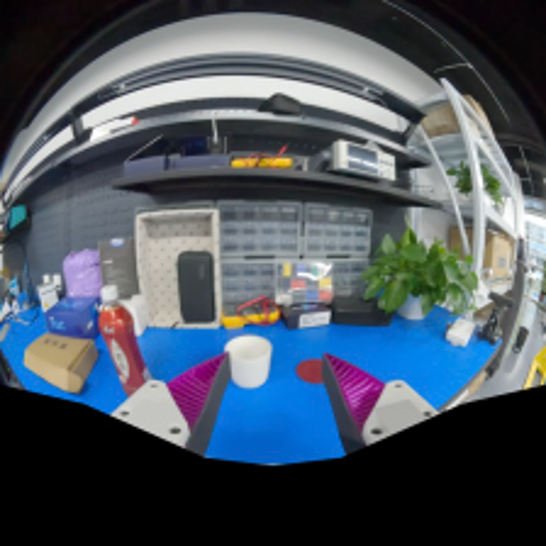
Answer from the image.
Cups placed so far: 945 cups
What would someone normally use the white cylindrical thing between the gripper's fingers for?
Holding drinks
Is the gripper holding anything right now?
No, its two fingers are open and nothing is gripped between them.
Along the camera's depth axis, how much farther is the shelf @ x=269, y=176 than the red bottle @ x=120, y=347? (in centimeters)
About 26.8cm further away.
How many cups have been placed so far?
945 cups
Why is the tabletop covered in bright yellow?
The tabletop is actually bright blue, not yellow.
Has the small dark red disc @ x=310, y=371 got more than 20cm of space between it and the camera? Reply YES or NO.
YES
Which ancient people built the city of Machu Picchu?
Machu Picchu was built by the Inca in the 15th century.
